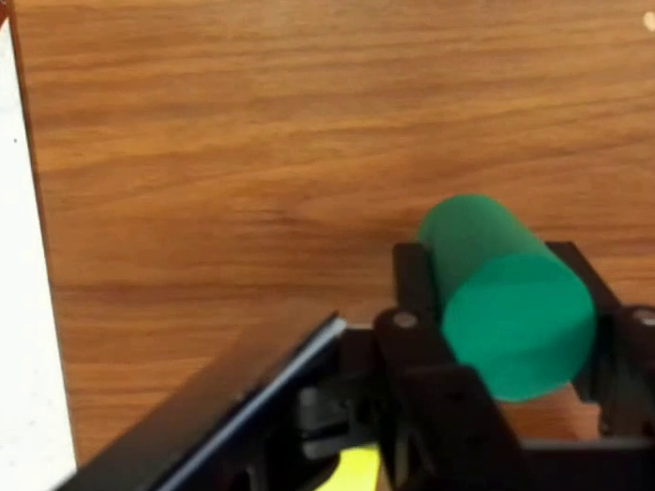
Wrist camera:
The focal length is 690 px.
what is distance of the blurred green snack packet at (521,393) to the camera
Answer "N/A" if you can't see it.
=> N/A
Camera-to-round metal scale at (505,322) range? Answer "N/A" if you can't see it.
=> N/A
